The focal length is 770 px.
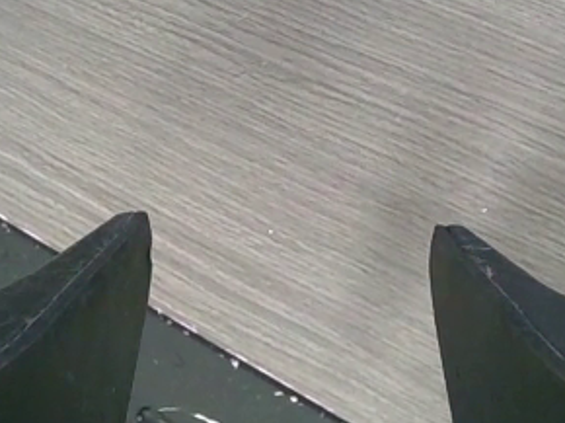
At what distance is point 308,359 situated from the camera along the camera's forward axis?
33.9 centimetres

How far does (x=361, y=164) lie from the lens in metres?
0.33

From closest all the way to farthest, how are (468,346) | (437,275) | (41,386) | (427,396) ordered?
1. (41,386)
2. (468,346)
3. (437,275)
4. (427,396)

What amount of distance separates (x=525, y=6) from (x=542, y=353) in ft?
0.83

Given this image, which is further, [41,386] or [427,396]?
[427,396]

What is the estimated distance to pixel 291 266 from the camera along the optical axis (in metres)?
0.34

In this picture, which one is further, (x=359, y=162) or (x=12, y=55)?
(x=12, y=55)

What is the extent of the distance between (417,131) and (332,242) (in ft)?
0.20

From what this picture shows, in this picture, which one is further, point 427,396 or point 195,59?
point 195,59

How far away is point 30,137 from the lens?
381mm

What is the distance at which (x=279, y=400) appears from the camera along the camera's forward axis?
34.4 centimetres

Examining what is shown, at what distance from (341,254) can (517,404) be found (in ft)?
0.79

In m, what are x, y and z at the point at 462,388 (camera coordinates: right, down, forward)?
(0.029, 0.028, 0.122)

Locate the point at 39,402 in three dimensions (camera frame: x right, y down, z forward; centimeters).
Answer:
(-2.8, 2.2, 9.1)

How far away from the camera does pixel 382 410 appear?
0.33 metres

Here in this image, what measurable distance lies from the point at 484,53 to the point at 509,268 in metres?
0.21

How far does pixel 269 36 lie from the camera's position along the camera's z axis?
34.2cm

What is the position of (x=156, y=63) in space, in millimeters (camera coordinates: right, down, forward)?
(-59, -70, 359)

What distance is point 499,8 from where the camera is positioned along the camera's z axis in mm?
311

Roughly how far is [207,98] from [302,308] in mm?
105

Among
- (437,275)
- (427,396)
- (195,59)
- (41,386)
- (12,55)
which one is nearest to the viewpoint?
(41,386)

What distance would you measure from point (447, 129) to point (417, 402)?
115 millimetres

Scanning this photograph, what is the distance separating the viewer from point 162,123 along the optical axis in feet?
1.18
